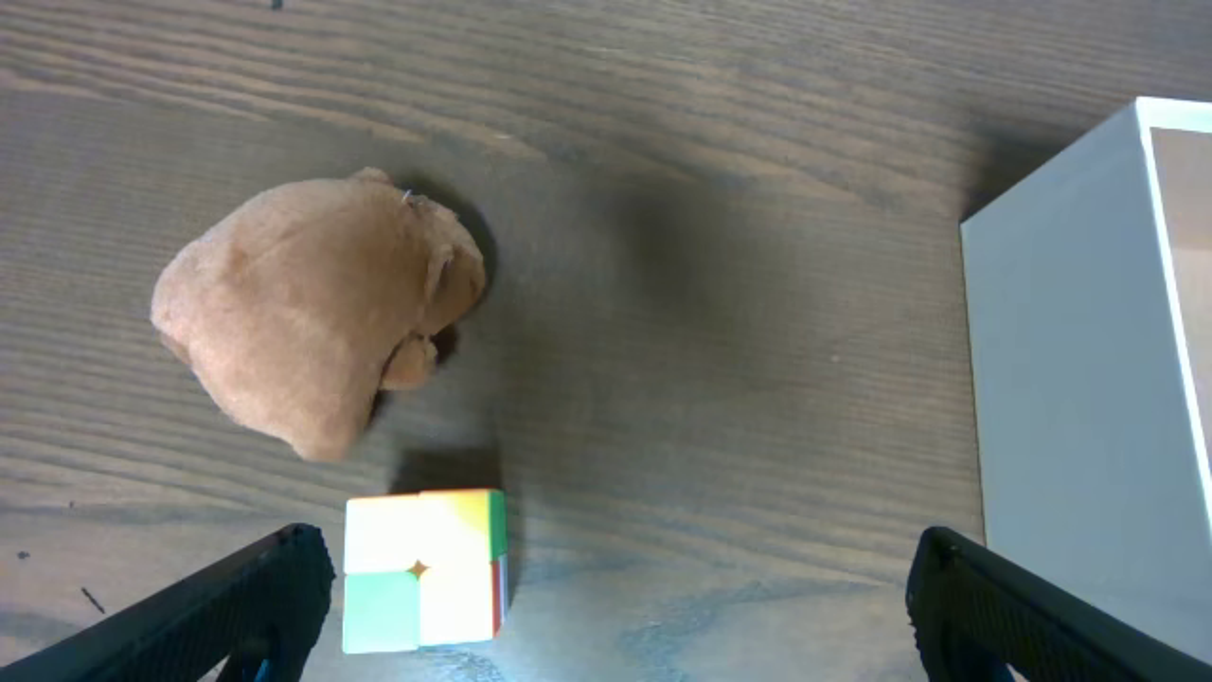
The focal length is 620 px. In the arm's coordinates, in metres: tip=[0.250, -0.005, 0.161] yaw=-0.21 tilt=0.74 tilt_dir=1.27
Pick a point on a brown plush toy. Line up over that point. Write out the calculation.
Brown plush toy: pixel (305, 300)
Where the gripper would land: (576, 534)
Gap right in the picture ≈ -0.090 m
Gap up in the picture ≈ 0.073 m
Picture right, in the arm's axes = (cos(yaw), sin(yaw)) = (cos(-0.21), sin(-0.21)) = (0.978, -0.208)
Picture up, in the arm's axes = (-sin(yaw), cos(yaw)) = (0.208, 0.978)
Move = gap right * picture right + gap up * picture up = -0.090 * (0.978, -0.208) + 0.073 * (0.208, 0.978) = (-0.073, 0.090) m
New position = tip + move = (0.250, -0.005) + (-0.073, 0.090) = (0.177, 0.085) m
Distance to move = sqrt((-0.073)^2 + 0.090^2) = 0.116 m
Lined up to begin with (within 0.02 m)? 0.116 >= 0.02, so no
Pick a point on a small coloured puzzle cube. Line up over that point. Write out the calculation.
Small coloured puzzle cube: pixel (427, 578)
Where the gripper would land: (576, 534)
Gap right in the picture ≈ -0.050 m
Gap up in the picture ≈ -0.014 m
Picture right, in the arm's axes = (cos(yaw), sin(yaw)) = (cos(-0.21), sin(-0.21)) = (0.978, -0.208)
Picture up, in the arm's axes = (-sin(yaw), cos(yaw)) = (0.208, 0.978)
Move = gap right * picture right + gap up * picture up = -0.050 * (0.978, -0.208) + (-0.014) * (0.208, 0.978) = (-0.052, -0.003) m
New position = tip + move = (0.250, -0.005) + (-0.052, -0.003) = (0.198, -0.008) m
Distance to move = sqrt((-0.052)^2 + (-0.003)^2) = 0.052 m
Lined up to begin with (within 0.02 m)? 0.052 >= 0.02, so no
